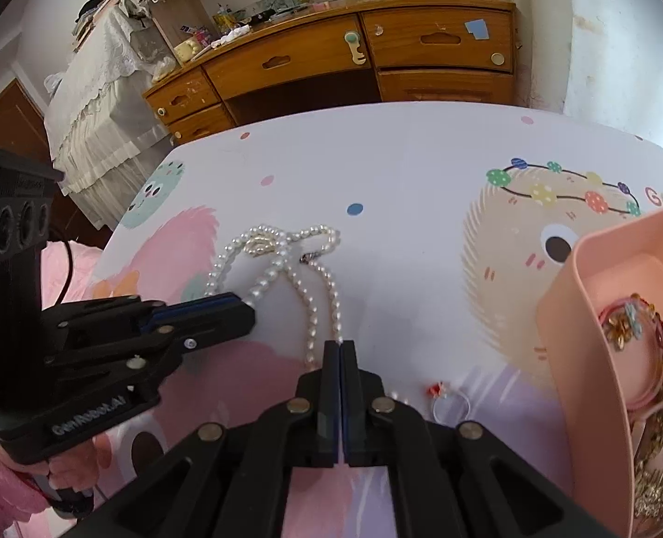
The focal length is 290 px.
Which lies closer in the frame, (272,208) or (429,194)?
(429,194)

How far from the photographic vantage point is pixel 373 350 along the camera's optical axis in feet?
0.425

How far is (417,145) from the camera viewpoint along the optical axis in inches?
7.67

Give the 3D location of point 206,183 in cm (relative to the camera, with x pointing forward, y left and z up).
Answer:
(26.1, 12.7, 8.7)

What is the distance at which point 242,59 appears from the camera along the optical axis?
23.41 inches

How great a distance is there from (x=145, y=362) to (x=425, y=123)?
249 millimetres

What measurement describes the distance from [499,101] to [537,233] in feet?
1.988

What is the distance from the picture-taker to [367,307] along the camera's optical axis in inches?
5.59

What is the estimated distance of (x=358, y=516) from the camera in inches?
3.52

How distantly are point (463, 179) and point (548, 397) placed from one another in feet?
0.458

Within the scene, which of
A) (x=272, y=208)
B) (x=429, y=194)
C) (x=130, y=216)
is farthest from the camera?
(x=130, y=216)

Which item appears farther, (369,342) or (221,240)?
(221,240)

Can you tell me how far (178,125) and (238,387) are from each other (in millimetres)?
1084

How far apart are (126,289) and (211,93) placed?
2.570 ft

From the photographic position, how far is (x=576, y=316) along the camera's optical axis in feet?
0.238

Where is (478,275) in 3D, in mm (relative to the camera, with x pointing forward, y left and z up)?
(131, -75, -3)

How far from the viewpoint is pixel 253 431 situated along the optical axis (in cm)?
6.7

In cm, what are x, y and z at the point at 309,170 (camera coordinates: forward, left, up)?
(21.5, 1.8, 7.7)

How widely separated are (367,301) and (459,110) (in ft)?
0.643

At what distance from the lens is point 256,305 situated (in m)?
0.163

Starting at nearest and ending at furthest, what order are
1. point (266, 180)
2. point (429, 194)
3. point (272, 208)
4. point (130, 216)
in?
point (429, 194)
point (272, 208)
point (266, 180)
point (130, 216)

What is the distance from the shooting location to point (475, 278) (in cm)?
13.1

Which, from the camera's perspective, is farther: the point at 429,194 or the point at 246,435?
the point at 429,194
